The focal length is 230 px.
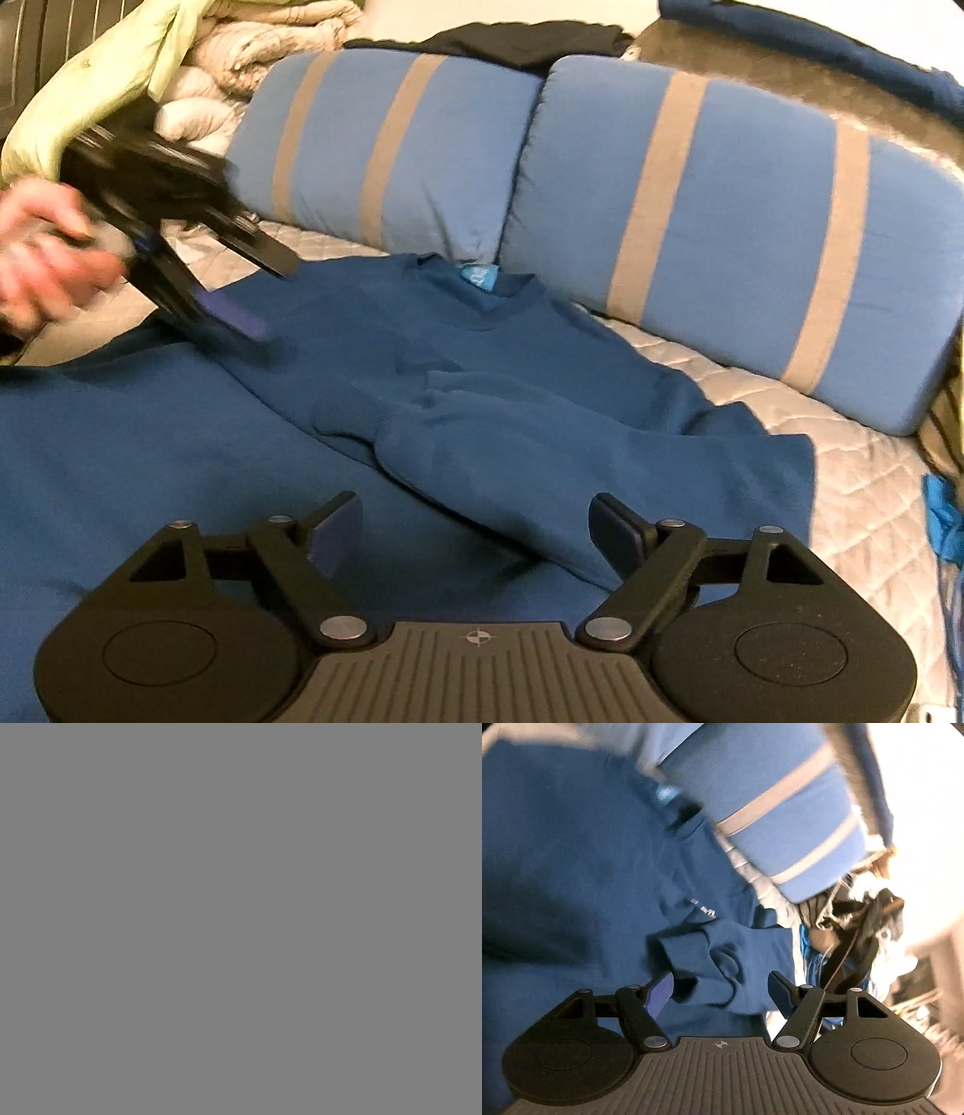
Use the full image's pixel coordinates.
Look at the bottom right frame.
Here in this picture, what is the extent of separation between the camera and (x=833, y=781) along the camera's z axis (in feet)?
1.137

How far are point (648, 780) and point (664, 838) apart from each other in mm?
90

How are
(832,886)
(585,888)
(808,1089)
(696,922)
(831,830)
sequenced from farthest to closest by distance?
(832,886) → (831,830) → (696,922) → (585,888) → (808,1089)

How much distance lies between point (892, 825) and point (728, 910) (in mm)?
628

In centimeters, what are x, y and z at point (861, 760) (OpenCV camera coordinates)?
(33.6, -39.1, 34.2)

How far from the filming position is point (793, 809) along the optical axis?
0.379 metres

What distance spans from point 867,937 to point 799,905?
0.930 ft

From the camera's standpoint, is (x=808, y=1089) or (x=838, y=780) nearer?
(x=808, y=1089)

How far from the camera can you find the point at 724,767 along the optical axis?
300 millimetres

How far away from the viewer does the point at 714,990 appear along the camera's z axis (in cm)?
20.7

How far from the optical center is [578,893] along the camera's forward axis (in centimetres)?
14.7

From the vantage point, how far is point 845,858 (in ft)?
1.691

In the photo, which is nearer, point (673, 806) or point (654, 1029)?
point (654, 1029)

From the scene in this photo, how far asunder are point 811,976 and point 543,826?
652mm

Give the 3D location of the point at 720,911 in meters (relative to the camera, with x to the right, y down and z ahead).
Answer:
(0.000, -0.017, 0.287)

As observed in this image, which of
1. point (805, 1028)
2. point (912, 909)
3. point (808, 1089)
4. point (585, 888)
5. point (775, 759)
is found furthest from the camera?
point (912, 909)

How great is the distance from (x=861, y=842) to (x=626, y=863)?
59.0 centimetres

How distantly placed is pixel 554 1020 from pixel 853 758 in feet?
2.158

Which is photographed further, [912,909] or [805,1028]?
[912,909]

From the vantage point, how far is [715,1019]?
0.223 m

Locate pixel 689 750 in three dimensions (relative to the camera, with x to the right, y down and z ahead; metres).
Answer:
(-0.048, -0.271, 0.271)

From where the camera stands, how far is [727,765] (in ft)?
0.972

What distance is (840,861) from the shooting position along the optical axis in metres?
0.519
